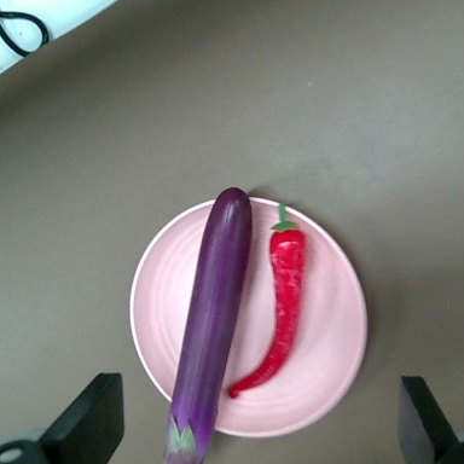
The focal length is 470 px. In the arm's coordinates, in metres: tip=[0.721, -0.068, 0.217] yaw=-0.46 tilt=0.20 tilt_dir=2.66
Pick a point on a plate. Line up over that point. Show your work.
Plate: pixel (325, 274)
Going straight down, the gripper lands at: (333, 264)
Error right in the picture ≈ -0.007 m
Error up in the picture ≈ -0.009 m
Picture right, in the arm's axes = (cos(yaw), sin(yaw)) = (cos(-0.46), sin(-0.46)) = (0.896, -0.444)
Picture up, in the arm's axes = (-sin(yaw), cos(yaw)) = (0.444, 0.896)
Move = error right · picture right + error up · picture up = -0.007 · (0.896, -0.444) + (-0.009) · (0.444, 0.896) = (-0.010, -0.005) m
Goal = tip + move = (0.721, -0.068) + (-0.010, -0.005) = (0.711, -0.073) m
Distance to move = √((-0.010)² + (-0.005)²) = 0.011 m
Lined up before the move (within 0.02 m)? 0.011 < 0.02, so yes
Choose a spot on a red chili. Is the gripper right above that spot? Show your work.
Red chili: pixel (283, 312)
Going straight down, the gripper lands at: (333, 264)
Error right in the picture ≈ -0.036 m
Error up in the picture ≈ -0.035 m
Picture right, in the arm's axes = (cos(yaw), sin(yaw)) = (cos(-0.46), sin(-0.46)) = (0.896, -0.444)
Picture up, in the arm's axes = (-sin(yaw), cos(yaw)) = (0.444, 0.896)
Move = error right · picture right + error up · picture up = -0.036 · (0.896, -0.444) + (-0.035) · (0.444, 0.896) = (-0.048, -0.015) m
Goal = tip + move = (0.721, -0.068) + (-0.048, -0.015) = (0.673, -0.083) m
Distance to move = √((-0.048)² + (-0.015)²) = 0.050 m
Lined up (within 0.02 m)? 0.050 ≥ 0.02, so no
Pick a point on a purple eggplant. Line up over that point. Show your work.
Purple eggplant: pixel (212, 317)
Going straight down, the gripper lands at: (333, 264)
Error right in the picture ≈ -0.085 m
Error up in the picture ≈ -0.032 m
Picture right, in the arm's axes = (cos(yaw), sin(yaw)) = (cos(-0.46), sin(-0.46)) = (0.896, -0.444)
Picture up, in the arm's axes = (-sin(yaw), cos(yaw)) = (0.444, 0.896)
Move = error right · picture right + error up · picture up = -0.085 · (0.896, -0.444) + (-0.032) · (0.444, 0.896) = (-0.090, 0.009) m
Goal = tip + move = (0.721, -0.068) + (-0.090, 0.009) = (0.631, -0.059) m
Distance to move = √((-0.090)² + 0.009²) = 0.090 m
Lined up before the move (within 0.02 m)? 0.090 ≥ 0.02, so no
